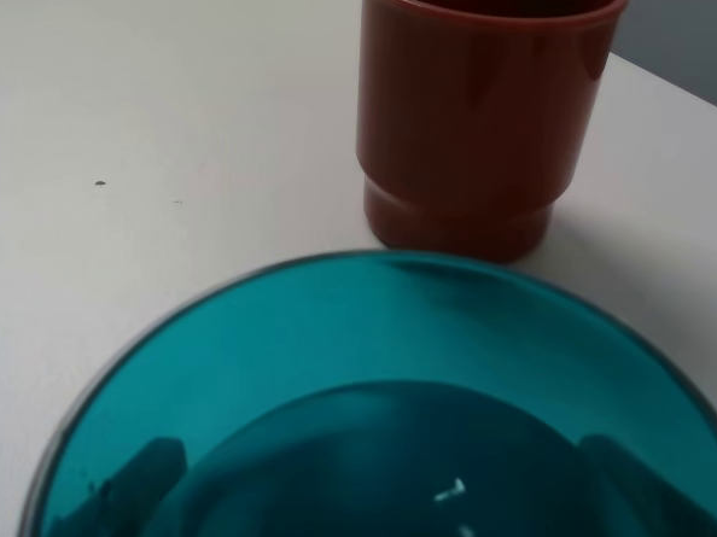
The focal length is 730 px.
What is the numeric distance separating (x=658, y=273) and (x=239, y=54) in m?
0.24

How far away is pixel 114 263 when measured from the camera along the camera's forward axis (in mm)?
266

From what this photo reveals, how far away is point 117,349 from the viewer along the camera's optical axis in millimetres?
236

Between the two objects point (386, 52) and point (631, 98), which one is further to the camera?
point (631, 98)

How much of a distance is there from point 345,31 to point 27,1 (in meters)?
0.19

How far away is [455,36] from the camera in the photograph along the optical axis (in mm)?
199

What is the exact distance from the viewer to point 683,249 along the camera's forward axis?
28.5 centimetres

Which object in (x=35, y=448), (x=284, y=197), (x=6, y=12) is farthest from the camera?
(x=6, y=12)

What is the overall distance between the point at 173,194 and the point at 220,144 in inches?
1.60

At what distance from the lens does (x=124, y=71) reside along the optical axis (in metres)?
0.37

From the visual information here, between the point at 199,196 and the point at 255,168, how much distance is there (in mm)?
29

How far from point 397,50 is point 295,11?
244mm

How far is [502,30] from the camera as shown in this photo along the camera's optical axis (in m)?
0.19

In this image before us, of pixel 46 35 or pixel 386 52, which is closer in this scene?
pixel 386 52

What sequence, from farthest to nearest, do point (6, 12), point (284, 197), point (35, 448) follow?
1. point (6, 12)
2. point (284, 197)
3. point (35, 448)

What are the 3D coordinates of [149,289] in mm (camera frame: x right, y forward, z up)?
(-73, 257, -7)

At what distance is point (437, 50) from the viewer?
0.20 meters

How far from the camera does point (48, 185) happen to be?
29.9 centimetres

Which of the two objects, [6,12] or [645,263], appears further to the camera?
[6,12]

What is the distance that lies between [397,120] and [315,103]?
0.14 m

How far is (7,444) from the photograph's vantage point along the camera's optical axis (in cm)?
20.8

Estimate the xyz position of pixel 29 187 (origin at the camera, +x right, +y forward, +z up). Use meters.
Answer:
(-0.132, 0.297, 0.032)

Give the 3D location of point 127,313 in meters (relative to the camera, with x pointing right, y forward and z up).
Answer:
(-0.078, 0.248, -0.015)
